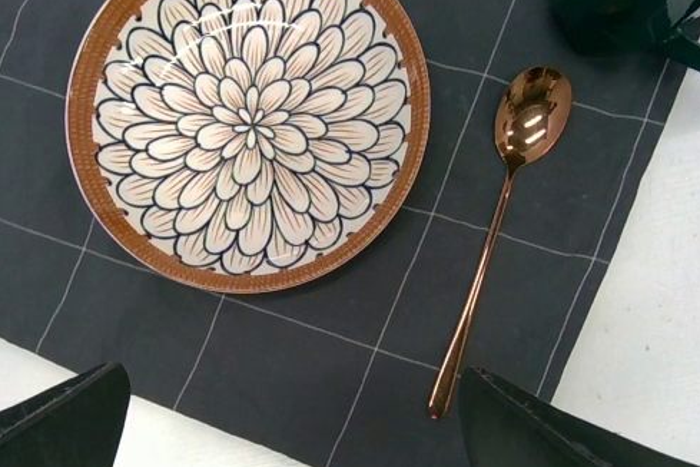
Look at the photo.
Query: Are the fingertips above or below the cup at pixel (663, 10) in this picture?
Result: below
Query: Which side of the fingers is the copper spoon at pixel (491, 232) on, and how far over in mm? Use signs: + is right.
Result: 109
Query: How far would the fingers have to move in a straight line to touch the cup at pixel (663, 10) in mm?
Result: 260
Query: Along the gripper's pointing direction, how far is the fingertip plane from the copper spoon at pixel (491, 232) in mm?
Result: 162
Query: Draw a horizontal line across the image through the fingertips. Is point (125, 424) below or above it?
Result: below
